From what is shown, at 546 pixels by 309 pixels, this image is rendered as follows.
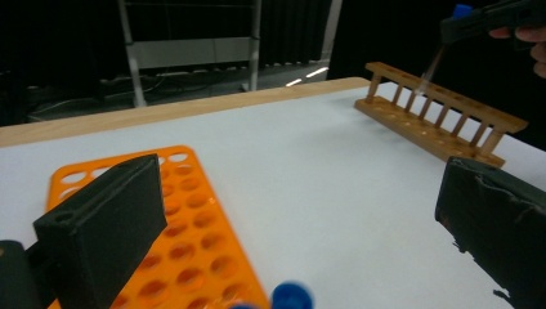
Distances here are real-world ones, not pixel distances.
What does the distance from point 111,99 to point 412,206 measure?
194.0 cm

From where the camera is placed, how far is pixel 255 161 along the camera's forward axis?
367 millimetres

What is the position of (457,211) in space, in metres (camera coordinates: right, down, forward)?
(0.051, 0.016, 0.077)

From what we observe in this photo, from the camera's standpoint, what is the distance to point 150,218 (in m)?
0.079

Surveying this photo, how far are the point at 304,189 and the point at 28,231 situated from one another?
27.1cm

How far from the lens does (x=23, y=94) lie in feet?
5.095

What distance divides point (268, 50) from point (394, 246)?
7.834 ft

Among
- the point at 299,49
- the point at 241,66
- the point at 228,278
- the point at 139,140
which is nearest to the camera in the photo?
the point at 228,278

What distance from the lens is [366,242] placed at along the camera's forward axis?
27.7 cm

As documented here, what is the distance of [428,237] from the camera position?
11.40 inches

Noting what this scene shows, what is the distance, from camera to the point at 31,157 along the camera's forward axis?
0.330m

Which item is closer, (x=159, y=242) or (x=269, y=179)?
(x=159, y=242)

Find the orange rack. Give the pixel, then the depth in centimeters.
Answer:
[174,225], 21.4 centimeters

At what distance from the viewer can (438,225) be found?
0.998 ft

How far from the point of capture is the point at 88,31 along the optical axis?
4.361ft

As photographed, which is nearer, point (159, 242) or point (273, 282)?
point (159, 242)

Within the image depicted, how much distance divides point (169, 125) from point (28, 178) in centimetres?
17.5

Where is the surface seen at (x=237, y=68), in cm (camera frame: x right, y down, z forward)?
(-30.5, -73.9, 239.7)
